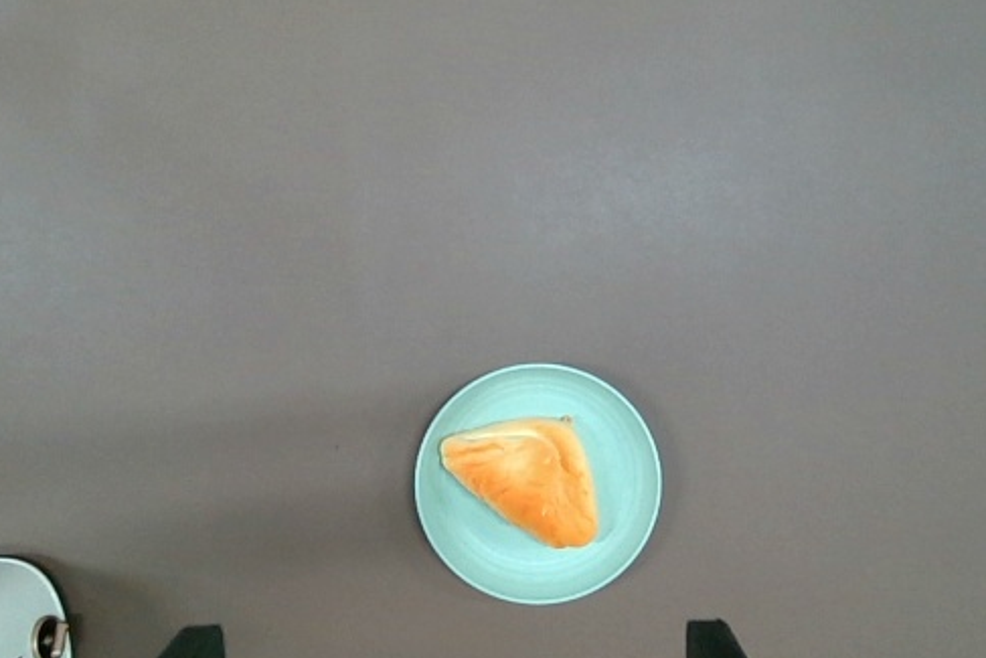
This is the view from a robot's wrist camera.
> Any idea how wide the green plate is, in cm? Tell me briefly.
Just about 20.0 cm.
